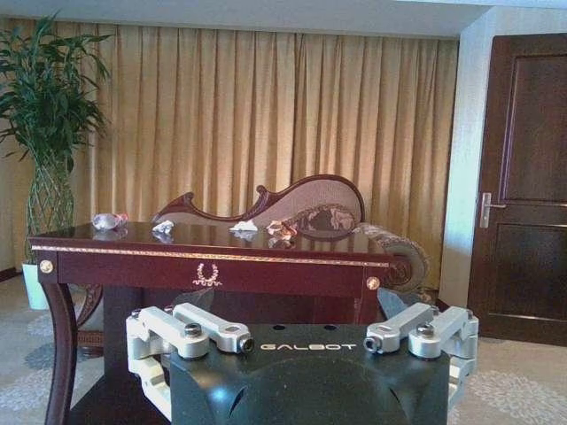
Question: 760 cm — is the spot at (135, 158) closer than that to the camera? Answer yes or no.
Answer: Yes

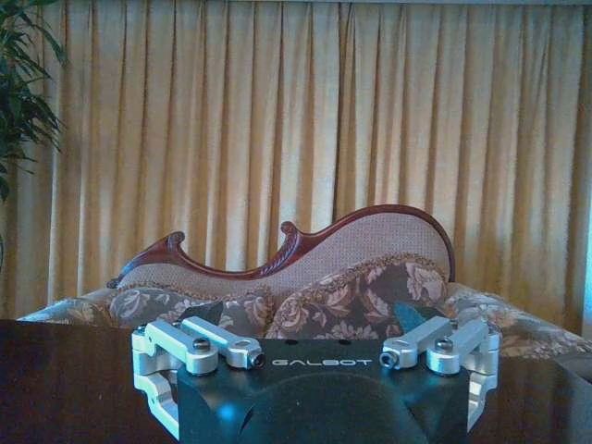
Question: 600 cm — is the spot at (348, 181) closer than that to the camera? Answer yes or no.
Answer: Yes

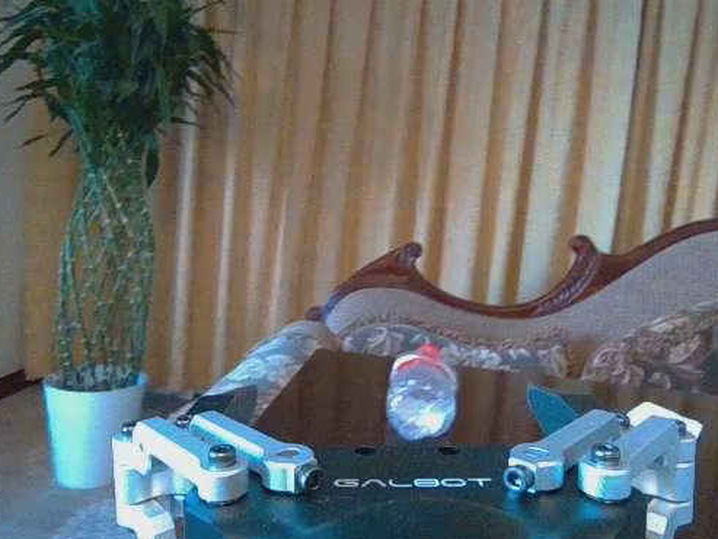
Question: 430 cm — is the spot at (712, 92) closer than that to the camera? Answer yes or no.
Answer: Yes

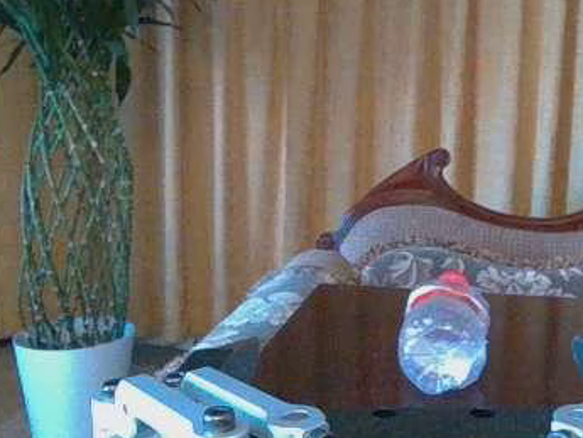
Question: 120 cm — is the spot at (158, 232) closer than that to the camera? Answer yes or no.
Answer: No

